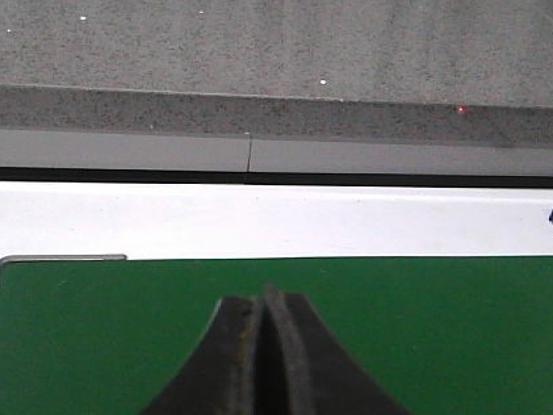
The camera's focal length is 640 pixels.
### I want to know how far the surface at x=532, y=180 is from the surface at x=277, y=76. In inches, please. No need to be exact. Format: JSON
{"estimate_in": 11}

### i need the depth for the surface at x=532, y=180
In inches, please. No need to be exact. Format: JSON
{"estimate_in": 26}

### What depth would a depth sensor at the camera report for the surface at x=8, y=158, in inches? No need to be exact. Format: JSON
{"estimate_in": 23}

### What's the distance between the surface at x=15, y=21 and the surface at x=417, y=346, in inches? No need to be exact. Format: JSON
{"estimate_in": 20}

